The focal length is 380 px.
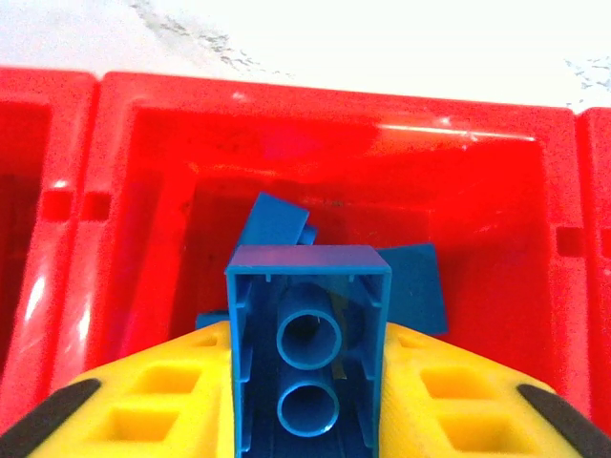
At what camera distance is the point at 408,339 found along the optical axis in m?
0.081

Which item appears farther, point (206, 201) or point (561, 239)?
point (206, 201)

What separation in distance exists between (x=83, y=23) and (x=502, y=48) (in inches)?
8.12

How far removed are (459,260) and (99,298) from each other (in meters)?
0.112

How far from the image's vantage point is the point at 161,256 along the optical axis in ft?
0.379

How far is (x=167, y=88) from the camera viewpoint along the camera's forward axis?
9.1 cm

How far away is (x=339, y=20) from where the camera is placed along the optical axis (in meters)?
0.184

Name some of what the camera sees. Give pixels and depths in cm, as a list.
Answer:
- blue brick (307, 329): 8.9 cm

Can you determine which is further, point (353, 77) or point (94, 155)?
point (353, 77)

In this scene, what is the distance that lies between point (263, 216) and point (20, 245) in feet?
0.297

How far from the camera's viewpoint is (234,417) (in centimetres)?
8.0

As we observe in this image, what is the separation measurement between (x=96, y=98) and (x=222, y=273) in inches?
3.35

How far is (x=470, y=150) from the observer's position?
9.8 centimetres

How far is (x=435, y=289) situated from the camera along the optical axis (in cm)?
12.9

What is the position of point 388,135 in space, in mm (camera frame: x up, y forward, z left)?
(24, 96, -22)

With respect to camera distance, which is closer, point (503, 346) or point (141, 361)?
point (141, 361)

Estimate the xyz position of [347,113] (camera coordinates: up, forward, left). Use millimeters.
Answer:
(28, 92, -11)

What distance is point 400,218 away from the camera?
0.536 feet
